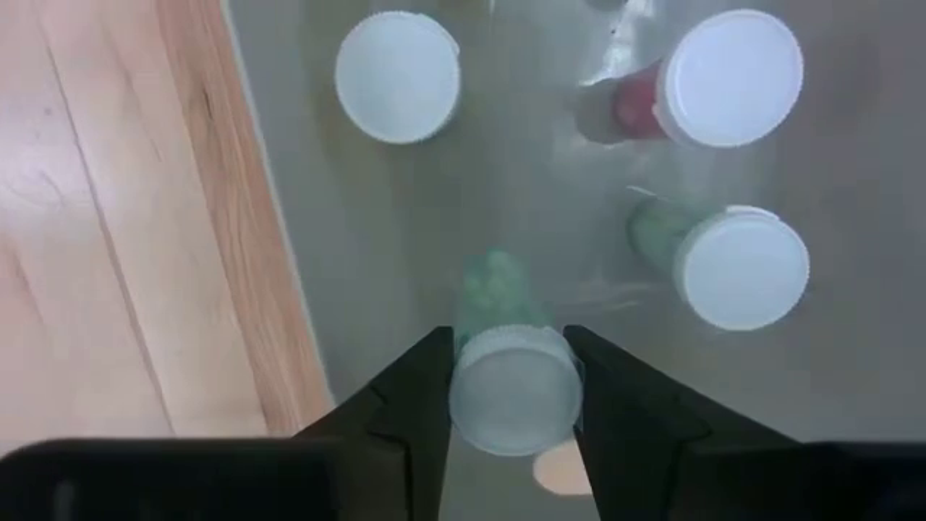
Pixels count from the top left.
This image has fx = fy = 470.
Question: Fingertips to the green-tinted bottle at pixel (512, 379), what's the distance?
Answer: Close to 2.3 centimeters.

